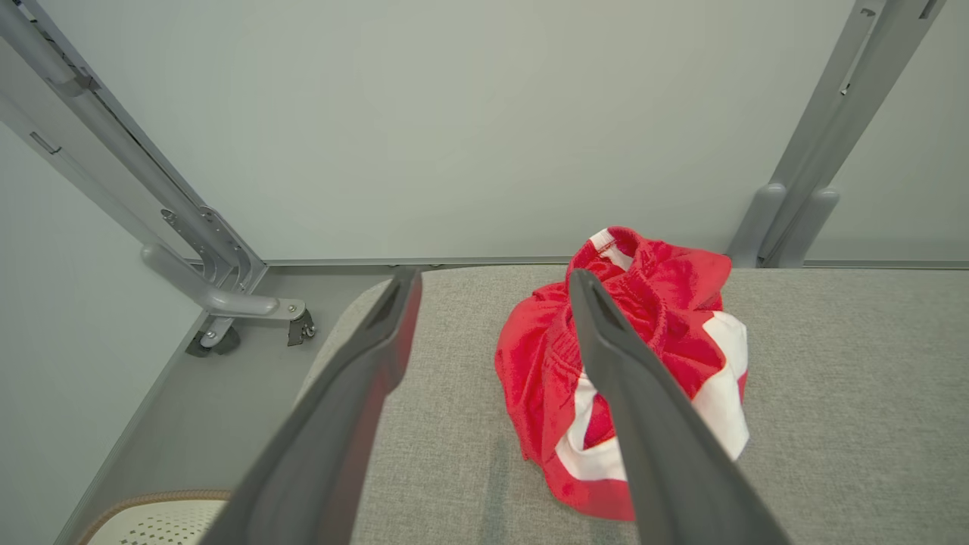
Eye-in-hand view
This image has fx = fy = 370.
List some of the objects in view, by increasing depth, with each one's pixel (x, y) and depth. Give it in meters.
- red and white shirt: [669, 294]; 0.258 m
- white partition board: [447, 129]; 0.525 m

